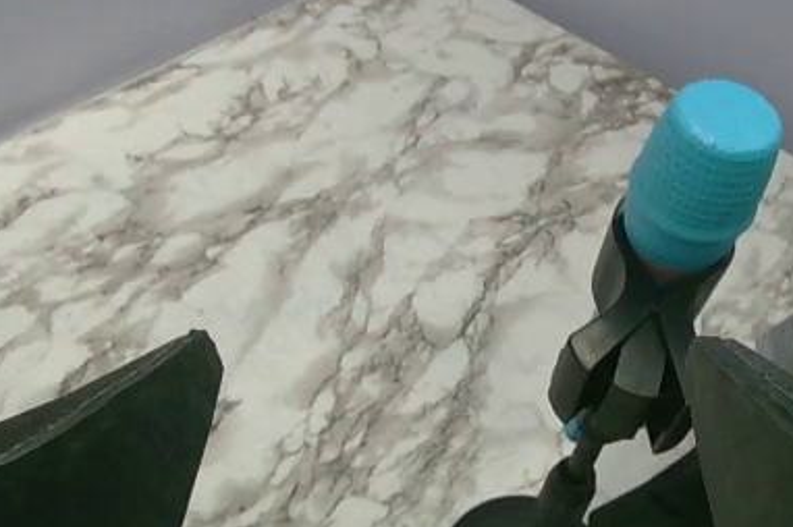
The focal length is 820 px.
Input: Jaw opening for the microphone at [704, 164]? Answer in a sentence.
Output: The microphone at [704, 164] is roughly 4.3 centimetres across.
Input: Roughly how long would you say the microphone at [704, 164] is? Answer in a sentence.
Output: The estimated length of the microphone at [704, 164] is 6.8 centimetres.
